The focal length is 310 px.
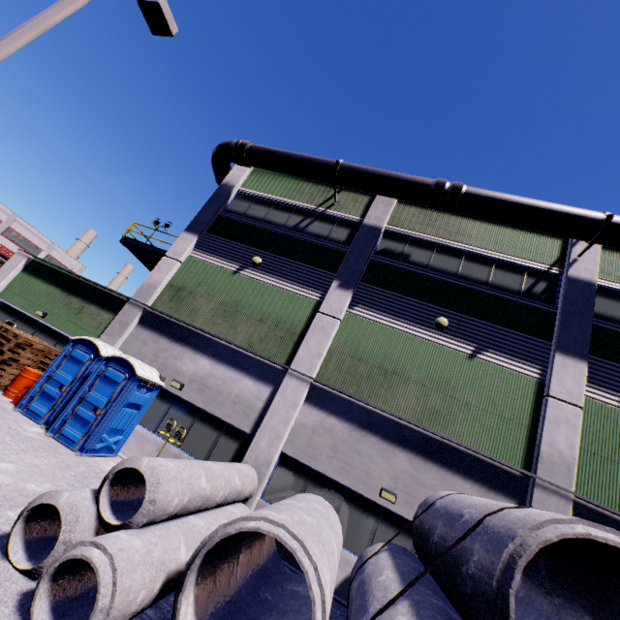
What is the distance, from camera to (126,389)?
9.74 metres

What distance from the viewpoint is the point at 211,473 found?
673 centimetres

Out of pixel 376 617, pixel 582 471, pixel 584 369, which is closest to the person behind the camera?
pixel 376 617

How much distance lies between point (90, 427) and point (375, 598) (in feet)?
29.0

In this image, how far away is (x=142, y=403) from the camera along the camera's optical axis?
10633 millimetres

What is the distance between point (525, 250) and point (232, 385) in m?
12.7

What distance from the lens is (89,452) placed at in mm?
9266

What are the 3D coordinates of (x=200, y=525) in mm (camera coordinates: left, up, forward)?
(2084, -4085, 5875)

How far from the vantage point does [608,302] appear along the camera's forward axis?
36.6 ft

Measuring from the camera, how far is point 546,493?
861 centimetres

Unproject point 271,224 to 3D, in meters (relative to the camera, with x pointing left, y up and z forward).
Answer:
(1.86, 4.16, 15.05)

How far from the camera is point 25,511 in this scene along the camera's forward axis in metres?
4.47

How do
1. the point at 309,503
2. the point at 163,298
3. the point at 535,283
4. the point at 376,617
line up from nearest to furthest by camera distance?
1. the point at 376,617
2. the point at 309,503
3. the point at 535,283
4. the point at 163,298

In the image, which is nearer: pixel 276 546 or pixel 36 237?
pixel 276 546

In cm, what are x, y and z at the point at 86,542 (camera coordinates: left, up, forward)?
(279, -290, 387)

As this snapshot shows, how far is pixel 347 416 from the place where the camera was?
34.2 ft

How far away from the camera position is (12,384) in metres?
10.9

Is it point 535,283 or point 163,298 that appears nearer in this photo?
point 535,283

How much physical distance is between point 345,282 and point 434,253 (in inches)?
159

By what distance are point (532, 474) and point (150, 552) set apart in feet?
31.9

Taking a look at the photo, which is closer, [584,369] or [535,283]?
[584,369]

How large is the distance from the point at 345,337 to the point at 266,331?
10.2 feet

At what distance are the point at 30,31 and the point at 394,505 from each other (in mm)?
13441
